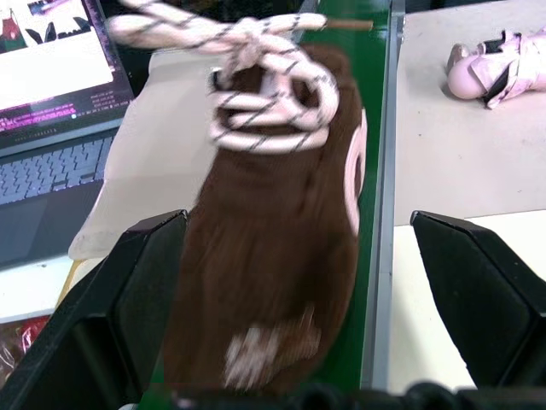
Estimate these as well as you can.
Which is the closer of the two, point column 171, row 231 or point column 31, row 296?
Point column 171, row 231
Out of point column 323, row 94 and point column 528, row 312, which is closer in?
Point column 528, row 312
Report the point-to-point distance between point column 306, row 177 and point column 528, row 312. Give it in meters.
0.082 metres
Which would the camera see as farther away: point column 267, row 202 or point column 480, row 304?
Point column 267, row 202
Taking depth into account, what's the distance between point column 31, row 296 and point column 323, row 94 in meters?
0.347 metres
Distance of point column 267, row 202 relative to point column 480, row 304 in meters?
0.080 metres
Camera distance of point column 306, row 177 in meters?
0.128 metres
